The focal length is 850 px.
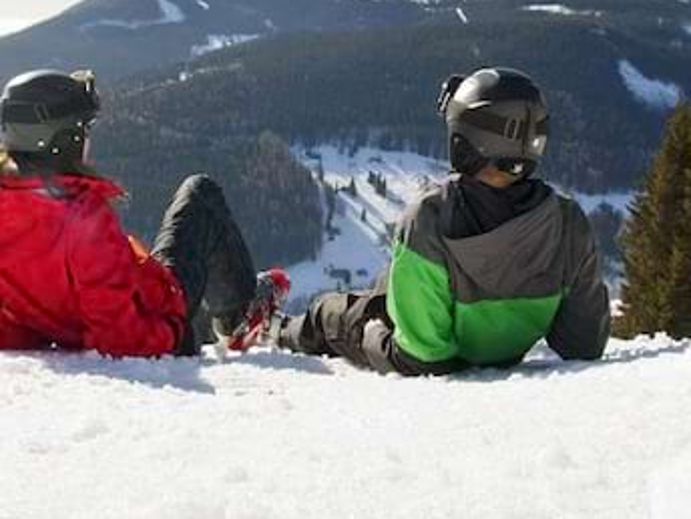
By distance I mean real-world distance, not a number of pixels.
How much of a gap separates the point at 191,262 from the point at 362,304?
1203 millimetres

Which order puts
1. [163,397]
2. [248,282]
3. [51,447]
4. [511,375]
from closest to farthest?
[51,447] → [163,397] → [511,375] → [248,282]

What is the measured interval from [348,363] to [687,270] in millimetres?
24207

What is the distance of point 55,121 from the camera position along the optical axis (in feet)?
16.4

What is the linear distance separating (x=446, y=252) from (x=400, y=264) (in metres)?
0.27

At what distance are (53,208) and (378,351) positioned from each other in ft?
6.87

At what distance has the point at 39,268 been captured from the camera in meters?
4.99

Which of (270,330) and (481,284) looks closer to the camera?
(481,284)

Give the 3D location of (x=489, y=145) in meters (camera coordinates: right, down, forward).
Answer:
(0.75, -0.60, 4.51)

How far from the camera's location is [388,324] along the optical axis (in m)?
5.28

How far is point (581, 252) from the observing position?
489 cm

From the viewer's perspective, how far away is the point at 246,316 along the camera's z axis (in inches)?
267

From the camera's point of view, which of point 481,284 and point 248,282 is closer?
point 481,284

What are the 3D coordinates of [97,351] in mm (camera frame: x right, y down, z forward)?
(-1455, 536, 4892)

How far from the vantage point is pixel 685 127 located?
30.1m

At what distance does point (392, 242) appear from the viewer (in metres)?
5.03

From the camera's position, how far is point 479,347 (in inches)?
192

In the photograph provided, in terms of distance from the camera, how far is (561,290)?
4.94 m

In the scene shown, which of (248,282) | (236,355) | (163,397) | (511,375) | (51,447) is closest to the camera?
(51,447)

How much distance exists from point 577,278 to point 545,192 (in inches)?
21.3

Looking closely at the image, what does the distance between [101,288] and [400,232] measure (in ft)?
5.78

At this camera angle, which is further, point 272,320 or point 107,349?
point 272,320

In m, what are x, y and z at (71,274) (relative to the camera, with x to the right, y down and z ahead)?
(-1.63, 0.09, 4.94)
